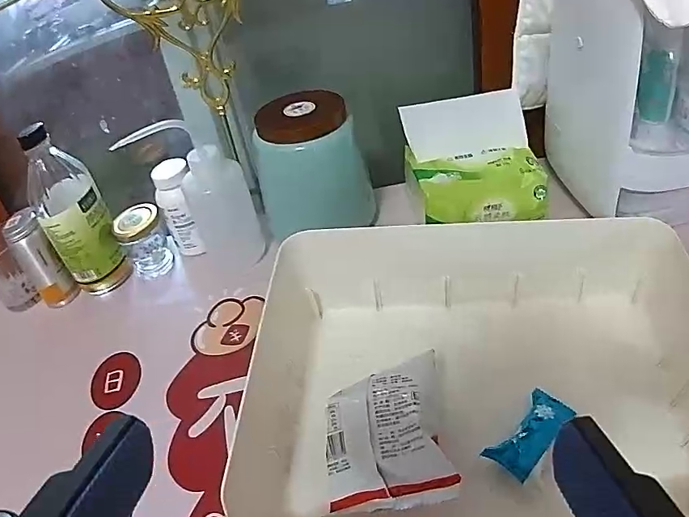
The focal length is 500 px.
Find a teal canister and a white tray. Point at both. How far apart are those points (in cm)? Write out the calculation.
Teal canister: pixel (314, 166), depth ≈ 43.1 cm
White tray: pixel (512, 243), depth ≈ 36.9 cm
Gap across the image ≈ 17.2 cm
Depth gap = 43.1 - 36.9 = 6.2 cm
Distance = √(gap across the image² + depth gap²) = √(17.2² + 6.2²) = 18.3 cm
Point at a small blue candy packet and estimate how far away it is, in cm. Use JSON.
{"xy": [527, 438], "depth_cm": 30.3}
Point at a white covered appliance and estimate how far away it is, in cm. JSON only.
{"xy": [665, 81], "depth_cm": 34.1}
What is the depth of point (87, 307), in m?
0.492
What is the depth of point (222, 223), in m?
0.463
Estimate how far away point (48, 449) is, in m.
0.368
